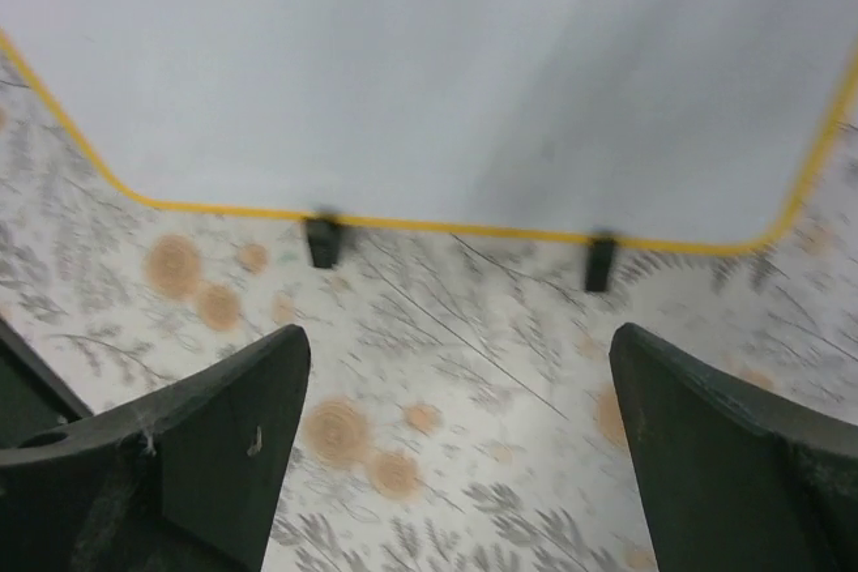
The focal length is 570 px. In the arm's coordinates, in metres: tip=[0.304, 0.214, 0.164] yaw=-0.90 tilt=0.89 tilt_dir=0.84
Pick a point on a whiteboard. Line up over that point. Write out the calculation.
Whiteboard: at (540, 88)
Where the gripper would land: (525, 296)
Error right in the image: about 0.016 m
Error up in the image: about 0.084 m
Image right, in the arm's axes = (cos(yaw), sin(yaw)) = (cos(-0.90), sin(-0.90)) = (0.622, -0.783)
Image up, in the arm's axes = (-sin(yaw), cos(yaw)) = (0.783, 0.622)
Move = error right * image right + error up * image up = 0.016 * (0.622, -0.783) + 0.084 * (0.783, 0.622) = (0.076, 0.040) m
Target = tip + move = (0.304, 0.214) + (0.076, 0.040) = (0.380, 0.254) m
Distance to move = sqrt(0.076^2 + 0.040^2) = 0.086 m
Lined up to begin with (within 0.02 m)? 0.086 >= 0.02, so no
